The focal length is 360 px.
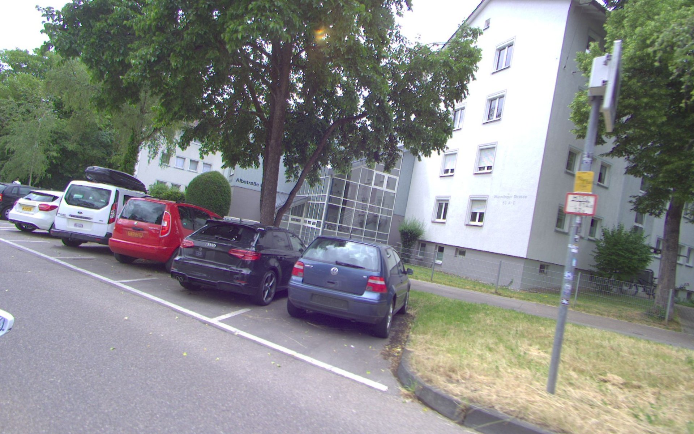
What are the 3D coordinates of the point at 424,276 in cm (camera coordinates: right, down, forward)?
(347, 218, 1639)

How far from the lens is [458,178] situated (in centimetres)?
1994

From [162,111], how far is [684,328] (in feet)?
62.4

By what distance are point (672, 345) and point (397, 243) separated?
16.4 meters

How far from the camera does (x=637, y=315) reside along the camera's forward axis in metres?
11.7

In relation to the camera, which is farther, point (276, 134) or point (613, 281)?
point (613, 281)

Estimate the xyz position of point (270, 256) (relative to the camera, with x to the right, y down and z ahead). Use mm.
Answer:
(-1432, 519, 6505)

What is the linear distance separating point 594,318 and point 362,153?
943 cm

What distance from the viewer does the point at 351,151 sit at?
1435 centimetres

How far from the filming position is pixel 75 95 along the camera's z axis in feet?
68.2

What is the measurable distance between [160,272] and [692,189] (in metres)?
14.1

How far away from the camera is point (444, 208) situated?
68.4 feet

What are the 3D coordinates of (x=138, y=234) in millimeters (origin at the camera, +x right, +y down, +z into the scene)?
(-4639, 169, 7885)

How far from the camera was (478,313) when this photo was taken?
843cm

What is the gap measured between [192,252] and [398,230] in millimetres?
18637

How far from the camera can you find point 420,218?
2243cm

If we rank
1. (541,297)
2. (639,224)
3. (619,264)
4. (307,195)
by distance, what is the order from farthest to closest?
(307,195), (639,224), (619,264), (541,297)

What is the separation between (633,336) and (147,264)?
1198 centimetres

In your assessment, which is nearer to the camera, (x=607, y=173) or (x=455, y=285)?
(x=455, y=285)

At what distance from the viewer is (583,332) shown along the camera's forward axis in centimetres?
768

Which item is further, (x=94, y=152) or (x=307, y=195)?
(x=94, y=152)

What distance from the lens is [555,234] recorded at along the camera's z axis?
52.9 ft

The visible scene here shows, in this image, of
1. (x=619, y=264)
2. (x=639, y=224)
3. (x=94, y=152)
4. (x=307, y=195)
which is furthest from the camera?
(x=94, y=152)
